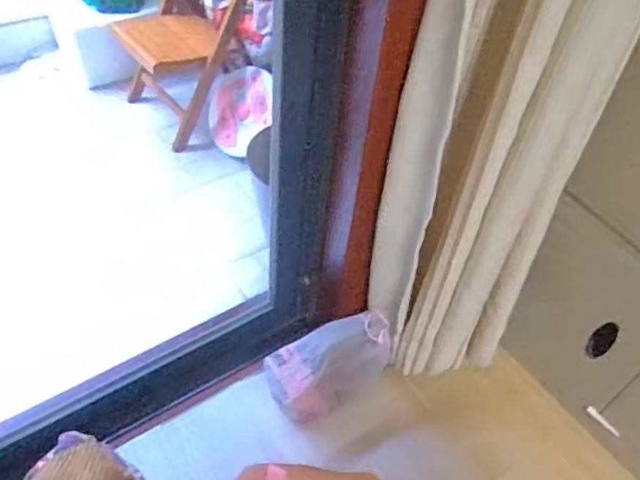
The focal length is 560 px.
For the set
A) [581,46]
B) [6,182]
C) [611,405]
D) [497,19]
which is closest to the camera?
[581,46]

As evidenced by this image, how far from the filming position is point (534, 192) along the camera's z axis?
81.6 centimetres

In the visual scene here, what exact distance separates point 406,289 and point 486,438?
16.44 inches

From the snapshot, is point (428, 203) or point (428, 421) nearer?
point (428, 203)

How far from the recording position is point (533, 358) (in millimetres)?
1172

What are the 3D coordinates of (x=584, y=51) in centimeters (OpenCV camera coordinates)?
(31.4, -22.3, 67.0)

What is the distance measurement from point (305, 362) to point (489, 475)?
1.552 feet

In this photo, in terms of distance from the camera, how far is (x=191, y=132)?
1831 millimetres

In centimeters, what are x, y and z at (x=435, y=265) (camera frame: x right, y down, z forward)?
(18.9, 4.1, 92.3)

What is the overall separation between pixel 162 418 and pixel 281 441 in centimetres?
24.3

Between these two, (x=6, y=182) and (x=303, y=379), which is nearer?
(x=303, y=379)

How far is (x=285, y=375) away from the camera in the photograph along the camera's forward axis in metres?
1.02

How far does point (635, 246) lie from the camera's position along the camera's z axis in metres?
0.94

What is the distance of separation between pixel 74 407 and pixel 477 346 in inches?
30.81

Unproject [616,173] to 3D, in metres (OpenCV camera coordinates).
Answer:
(0.491, -0.109, 0.933)

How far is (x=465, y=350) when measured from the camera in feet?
3.57

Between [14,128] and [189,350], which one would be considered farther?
[14,128]

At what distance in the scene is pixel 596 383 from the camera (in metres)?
1.08

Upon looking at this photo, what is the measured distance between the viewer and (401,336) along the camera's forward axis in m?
1.05

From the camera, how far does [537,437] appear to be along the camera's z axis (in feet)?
3.78

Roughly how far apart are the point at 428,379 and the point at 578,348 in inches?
11.81

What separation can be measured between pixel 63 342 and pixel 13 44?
1168 mm

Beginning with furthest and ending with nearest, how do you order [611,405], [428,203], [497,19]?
1. [611,405]
2. [428,203]
3. [497,19]
